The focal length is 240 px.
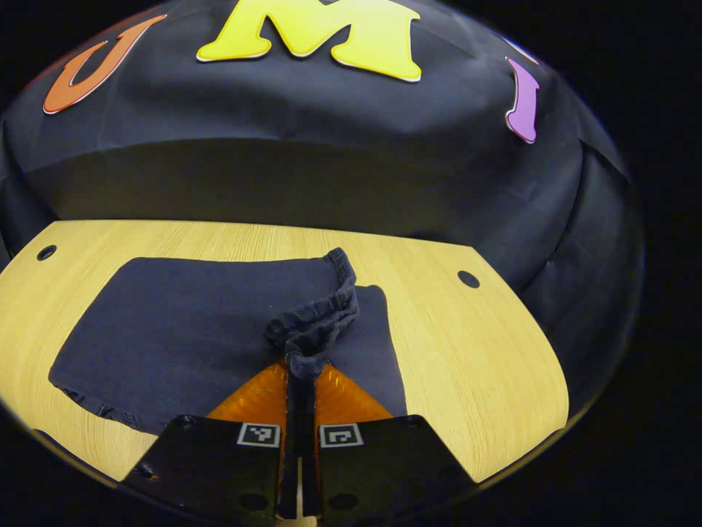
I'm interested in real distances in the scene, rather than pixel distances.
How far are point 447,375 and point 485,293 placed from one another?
0.752ft

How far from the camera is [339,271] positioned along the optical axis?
0.910ft

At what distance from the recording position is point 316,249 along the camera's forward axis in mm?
375

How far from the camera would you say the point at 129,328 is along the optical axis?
147 mm

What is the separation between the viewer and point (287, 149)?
29.7 cm

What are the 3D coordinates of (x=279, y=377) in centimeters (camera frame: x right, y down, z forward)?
(-3.9, 7.7, 11.9)

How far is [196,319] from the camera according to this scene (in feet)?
0.611

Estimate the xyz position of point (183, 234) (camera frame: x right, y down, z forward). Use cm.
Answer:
(-28.0, -5.9, 31.9)

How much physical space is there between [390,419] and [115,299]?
29.9 centimetres

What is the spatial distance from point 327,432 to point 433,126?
0.440 m

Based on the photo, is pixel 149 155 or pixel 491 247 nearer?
pixel 149 155

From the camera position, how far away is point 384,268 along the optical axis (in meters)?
0.376

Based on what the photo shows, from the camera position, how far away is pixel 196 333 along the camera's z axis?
0.569ft

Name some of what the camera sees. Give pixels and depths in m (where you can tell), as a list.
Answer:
- desk (484, 350): 0.272 m
- dark jeans (184, 329): 0.172 m
- cuffs (316, 329)

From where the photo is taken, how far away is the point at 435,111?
0.295 metres

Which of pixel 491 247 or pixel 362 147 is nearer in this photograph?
pixel 362 147

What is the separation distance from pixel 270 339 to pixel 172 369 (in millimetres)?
96

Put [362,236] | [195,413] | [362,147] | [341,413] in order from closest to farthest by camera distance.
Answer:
[341,413] < [195,413] < [362,147] < [362,236]
